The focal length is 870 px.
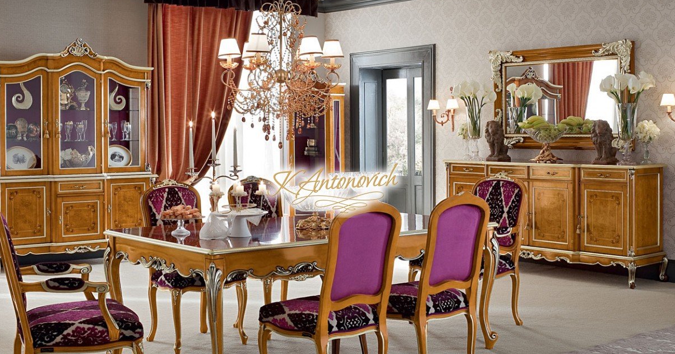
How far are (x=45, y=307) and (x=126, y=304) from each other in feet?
7.69

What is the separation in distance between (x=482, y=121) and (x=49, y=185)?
4067 millimetres

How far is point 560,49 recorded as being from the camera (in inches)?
306

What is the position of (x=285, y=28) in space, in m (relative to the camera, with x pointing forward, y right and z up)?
(5.04, -0.30, 0.85)

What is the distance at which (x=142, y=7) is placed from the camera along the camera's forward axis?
8.78m

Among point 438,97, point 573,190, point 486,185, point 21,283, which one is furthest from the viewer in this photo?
point 438,97

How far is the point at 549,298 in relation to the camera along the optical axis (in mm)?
6433

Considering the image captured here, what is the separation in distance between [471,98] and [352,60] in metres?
2.04

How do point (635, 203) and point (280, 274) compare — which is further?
point (635, 203)

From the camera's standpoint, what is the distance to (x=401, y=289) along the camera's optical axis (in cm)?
433

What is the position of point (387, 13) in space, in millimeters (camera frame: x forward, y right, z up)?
(9468, 536, 1763)

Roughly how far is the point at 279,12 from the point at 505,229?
2054mm

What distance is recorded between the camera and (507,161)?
7.90 m

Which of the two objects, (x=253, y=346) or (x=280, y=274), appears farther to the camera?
(x=253, y=346)

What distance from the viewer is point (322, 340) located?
3767 mm

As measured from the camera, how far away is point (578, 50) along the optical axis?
7.64 meters

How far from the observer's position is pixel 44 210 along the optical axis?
7.63 meters

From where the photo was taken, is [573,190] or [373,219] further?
[573,190]

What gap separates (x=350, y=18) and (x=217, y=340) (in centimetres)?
646

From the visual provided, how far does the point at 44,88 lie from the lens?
25.2 feet

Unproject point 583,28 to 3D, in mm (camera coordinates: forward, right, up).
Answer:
(7640, 2148, 1295)

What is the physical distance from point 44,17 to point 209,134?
6.48 feet

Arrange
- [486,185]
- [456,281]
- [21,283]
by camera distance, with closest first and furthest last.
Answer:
1. [21,283]
2. [456,281]
3. [486,185]
